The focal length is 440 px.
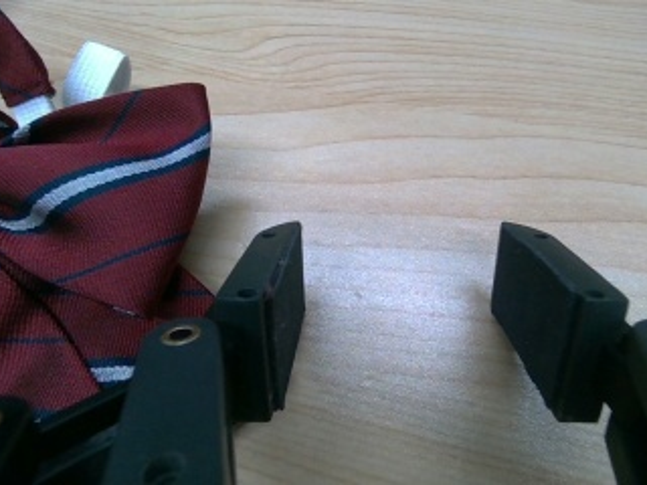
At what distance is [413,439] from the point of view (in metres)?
0.093

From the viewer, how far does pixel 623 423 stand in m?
0.061

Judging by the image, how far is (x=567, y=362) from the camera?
0.068 metres

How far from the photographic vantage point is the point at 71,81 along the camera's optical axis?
124mm

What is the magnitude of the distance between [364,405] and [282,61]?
11.9cm

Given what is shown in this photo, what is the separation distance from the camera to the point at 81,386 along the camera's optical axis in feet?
0.327

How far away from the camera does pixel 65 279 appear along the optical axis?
9.4 centimetres

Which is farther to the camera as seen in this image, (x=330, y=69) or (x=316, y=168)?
(x=330, y=69)

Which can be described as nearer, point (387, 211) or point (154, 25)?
point (387, 211)

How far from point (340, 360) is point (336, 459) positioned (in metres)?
0.021

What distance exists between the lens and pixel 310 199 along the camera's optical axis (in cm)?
12.6

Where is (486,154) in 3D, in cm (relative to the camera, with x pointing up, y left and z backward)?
(2.7, -5.0, -13.0)

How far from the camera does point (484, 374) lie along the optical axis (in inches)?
3.88

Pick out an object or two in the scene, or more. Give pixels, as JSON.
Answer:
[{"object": "bow tie", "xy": [47, 233]}]

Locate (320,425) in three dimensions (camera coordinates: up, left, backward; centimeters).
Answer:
(-4.0, 0.0, -9.7)

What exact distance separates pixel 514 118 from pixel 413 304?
73 millimetres

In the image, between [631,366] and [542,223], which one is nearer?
[631,366]

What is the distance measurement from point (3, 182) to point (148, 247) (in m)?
0.032
